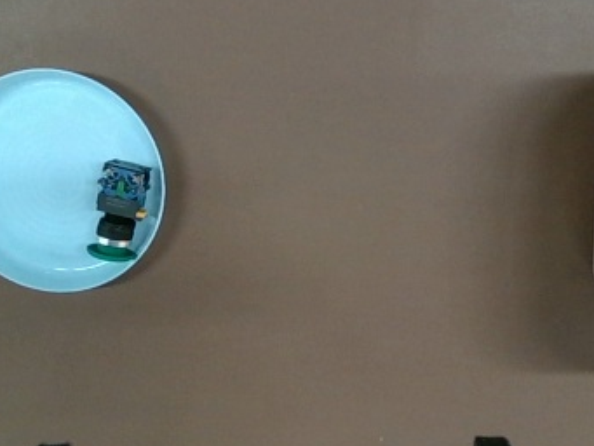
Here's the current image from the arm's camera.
For this image, determine the depth of the plate near <20, 190>. (Unit: m) Roughly is fine. Reply in plain English. -> 0.58 m.
Depth of pixel <152, 230> from the viewer? (Unit: m) Roughly is fine. Reply in plain English. -> The depth is 0.56 m.
How far is pixel <441, 166> from where the picture was taken? (Unit: m) Roughly is fine. Reply in plain English. -> 0.55 m or so.
Estimate depth: pixel <359, 194>. (Unit: m) Roughly is fine. Reply in plain English. -> Roughly 0.56 m from the viewpoint.
Estimate, in the real 3D scene, the distance from pixel <359, 194> to the plate near <20, 190>. (Unit: m) Roughly is fine. Reply in plain English. -> 0.29 m or so.
Would pixel <220, 6> be more than 0.3 m from the camera in this shot? -> yes
How far off is pixel <310, 401> from whoever took this picture? (Unit: m) Roughly is fine. Reply in plain English. -> 0.61 m, roughly.
